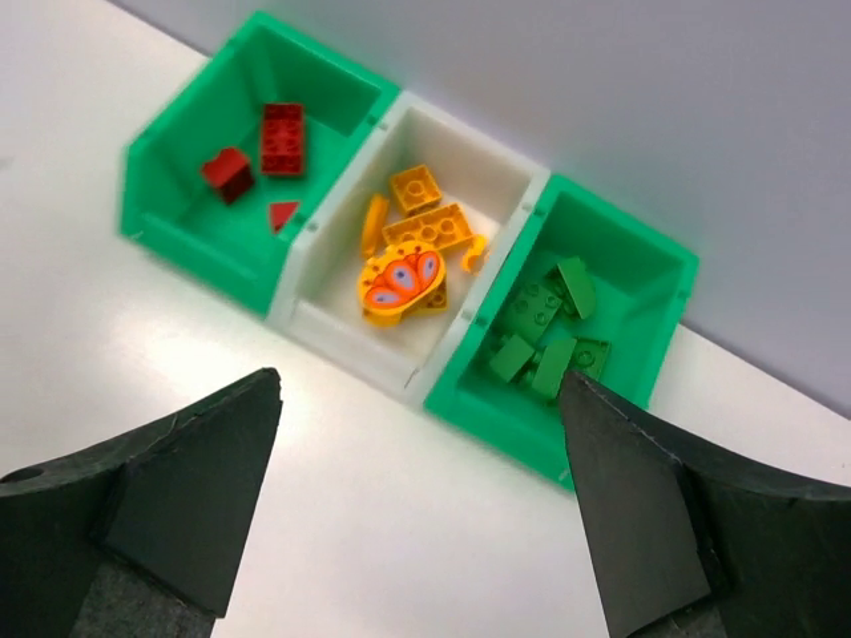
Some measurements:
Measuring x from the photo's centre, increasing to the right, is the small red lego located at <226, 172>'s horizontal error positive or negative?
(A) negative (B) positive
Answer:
(A)
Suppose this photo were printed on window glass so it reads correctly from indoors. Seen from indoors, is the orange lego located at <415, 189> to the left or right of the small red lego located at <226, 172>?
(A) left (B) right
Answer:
(B)
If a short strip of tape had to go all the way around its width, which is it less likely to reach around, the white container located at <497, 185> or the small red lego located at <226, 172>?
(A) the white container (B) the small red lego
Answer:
(A)
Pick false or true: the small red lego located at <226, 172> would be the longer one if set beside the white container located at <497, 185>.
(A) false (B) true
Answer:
(A)
